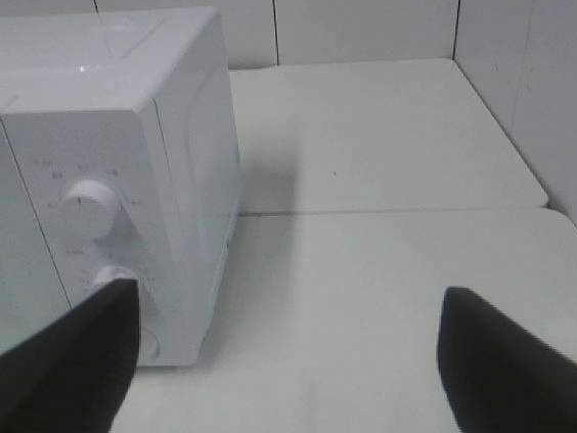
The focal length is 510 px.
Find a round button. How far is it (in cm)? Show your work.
Pixel: (91, 206)
Endpoints: (62, 196), (114, 219)
Size in the image = sqrt((114 - 62)^2 + (219 - 196)^2) = 57 px
Real size: about 3.6 cm
Distance = focal length * real size / size in the image = 510 * 3.6 / 57 = 32.2 cm
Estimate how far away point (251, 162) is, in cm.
77.4
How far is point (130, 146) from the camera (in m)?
0.34
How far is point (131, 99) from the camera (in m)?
0.33
